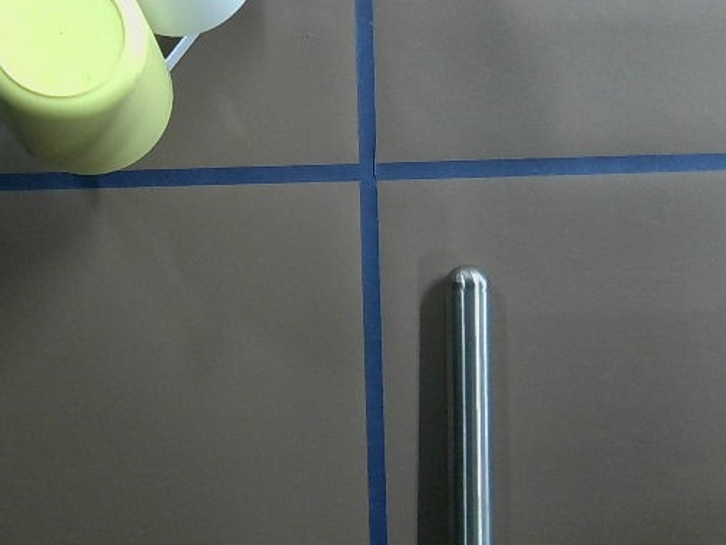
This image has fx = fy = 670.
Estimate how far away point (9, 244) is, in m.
0.379
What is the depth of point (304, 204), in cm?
37.3
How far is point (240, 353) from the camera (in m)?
0.373
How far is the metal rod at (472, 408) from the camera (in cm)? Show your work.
Physical size ≈ 2.0 cm
Edge pixels: (451, 408), (490, 408)
Apparent size = 490 - 451 = 39 px
Distance from the camera = focal length × physical size / apparent size = 670 × 2.0 / 39 = 34.4 cm
